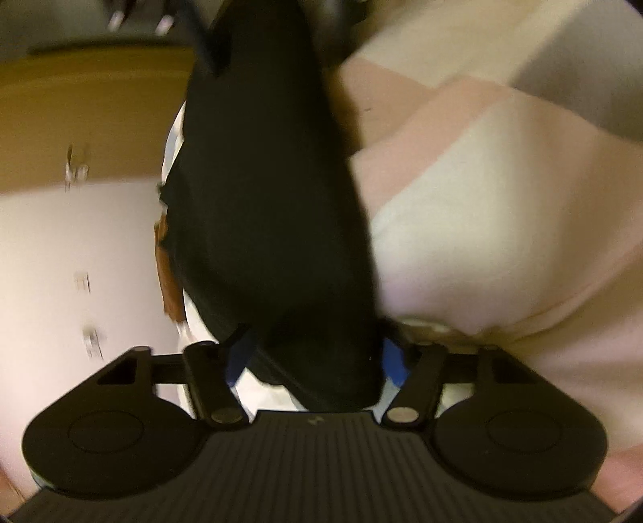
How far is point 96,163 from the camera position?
1058mm

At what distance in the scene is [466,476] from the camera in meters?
0.04

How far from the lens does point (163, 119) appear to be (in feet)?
4.16

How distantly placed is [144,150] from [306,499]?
4.990ft

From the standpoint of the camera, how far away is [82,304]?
1210 millimetres

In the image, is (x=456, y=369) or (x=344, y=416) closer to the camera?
(x=344, y=416)

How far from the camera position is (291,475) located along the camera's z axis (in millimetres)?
42

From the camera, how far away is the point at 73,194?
115.9cm

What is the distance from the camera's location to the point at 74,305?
1177 millimetres

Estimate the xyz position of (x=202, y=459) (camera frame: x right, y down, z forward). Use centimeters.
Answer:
(-2.1, 3.8, 4.4)

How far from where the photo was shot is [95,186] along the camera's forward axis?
1.24 m

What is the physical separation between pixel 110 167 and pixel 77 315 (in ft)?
2.59

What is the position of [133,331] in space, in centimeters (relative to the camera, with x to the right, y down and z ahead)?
(-100.3, 40.7, 137.7)

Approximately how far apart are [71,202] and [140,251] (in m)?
0.49

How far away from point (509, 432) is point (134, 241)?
1.69 metres

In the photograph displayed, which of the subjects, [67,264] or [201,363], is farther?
[67,264]

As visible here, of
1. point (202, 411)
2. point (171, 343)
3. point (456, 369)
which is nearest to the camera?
point (202, 411)

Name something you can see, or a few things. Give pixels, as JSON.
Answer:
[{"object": "brown cloth", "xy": [168, 277]}, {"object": "black garment", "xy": [265, 200]}, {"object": "patchwork quilt", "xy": [482, 200]}]
